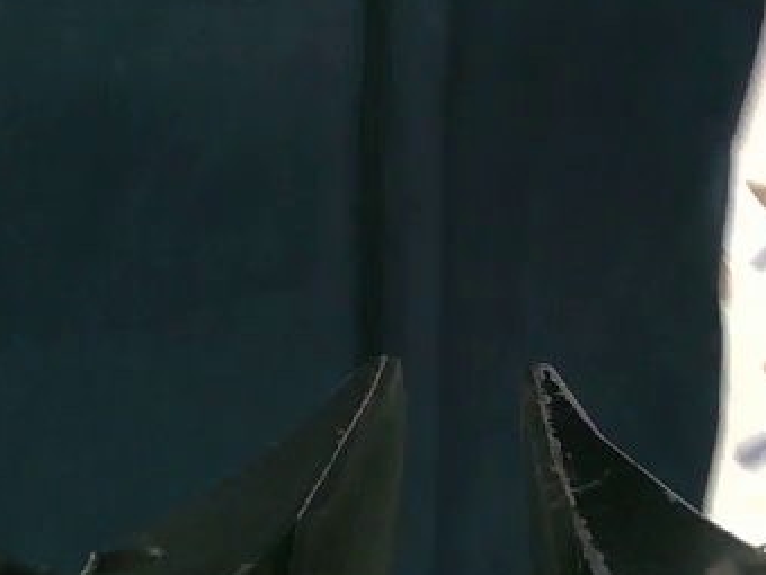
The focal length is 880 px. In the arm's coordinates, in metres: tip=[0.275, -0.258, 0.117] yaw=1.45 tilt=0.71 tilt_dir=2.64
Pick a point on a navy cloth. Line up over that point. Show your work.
Navy cloth: pixel (296, 32)
Spot straight below the gripper: (362, 254)
Error right in the picture: about -0.015 m
Error up in the picture: about 0.060 m
Picture right, in the arm's axes = (cos(yaw), sin(yaw)) = (cos(1.45), sin(1.45)) = (0.121, 0.993)
Picture up, in the arm's axes = (-sin(yaw), cos(yaw)) = (-0.993, 0.121)
Move = error right * picture right + error up * picture up = -0.015 * (0.121, 0.993) + 0.060 * (-0.993, 0.121) = (-0.061, -0.008) m
New position = tip + move = (0.275, -0.258) + (-0.061, -0.008) = (0.214, -0.266) m
Length of the move = sqrt((-0.061)^2 + (-0.008)^2) = 0.062 m
Already lined up (within 0.02 m)? 0.062 >= 0.02, so no
